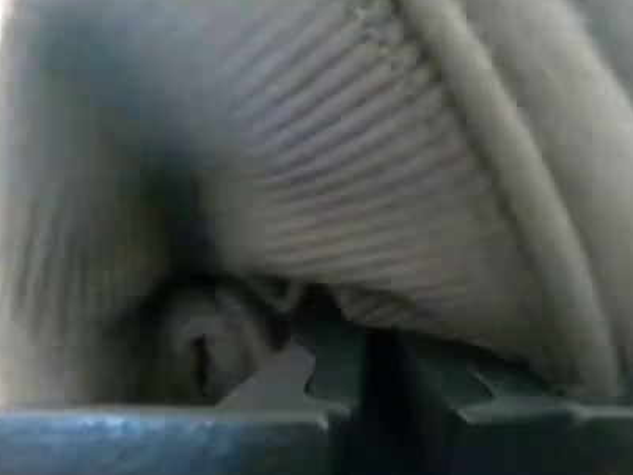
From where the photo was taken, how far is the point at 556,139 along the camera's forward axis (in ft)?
0.219

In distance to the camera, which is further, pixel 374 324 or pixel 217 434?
pixel 374 324

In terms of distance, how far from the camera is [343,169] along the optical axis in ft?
0.246

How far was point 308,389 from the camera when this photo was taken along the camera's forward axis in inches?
2.41

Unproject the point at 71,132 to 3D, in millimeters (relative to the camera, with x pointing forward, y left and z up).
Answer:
(84, 41, 17)

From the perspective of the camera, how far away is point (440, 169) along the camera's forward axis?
70mm

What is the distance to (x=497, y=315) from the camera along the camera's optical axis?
0.247 feet

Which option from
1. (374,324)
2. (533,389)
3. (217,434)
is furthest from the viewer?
(374,324)

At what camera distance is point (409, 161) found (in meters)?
0.071

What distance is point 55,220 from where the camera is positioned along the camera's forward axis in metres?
0.088

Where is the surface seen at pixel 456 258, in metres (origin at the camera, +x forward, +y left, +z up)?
(0.075, -0.021, -0.003)

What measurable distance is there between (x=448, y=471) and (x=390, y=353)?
24mm

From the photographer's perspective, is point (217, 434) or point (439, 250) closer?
point (217, 434)

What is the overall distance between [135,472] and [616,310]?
63 millimetres

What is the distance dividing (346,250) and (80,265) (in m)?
0.049

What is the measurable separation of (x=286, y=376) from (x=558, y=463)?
0.115ft

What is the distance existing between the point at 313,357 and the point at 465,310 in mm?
25

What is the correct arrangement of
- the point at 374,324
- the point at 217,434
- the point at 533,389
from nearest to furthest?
the point at 217,434 → the point at 533,389 → the point at 374,324

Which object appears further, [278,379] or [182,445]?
[278,379]

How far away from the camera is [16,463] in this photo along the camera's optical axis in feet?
0.113

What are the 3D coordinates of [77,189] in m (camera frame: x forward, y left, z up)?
(0.087, 0.041, 0.008)

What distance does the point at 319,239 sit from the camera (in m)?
0.084
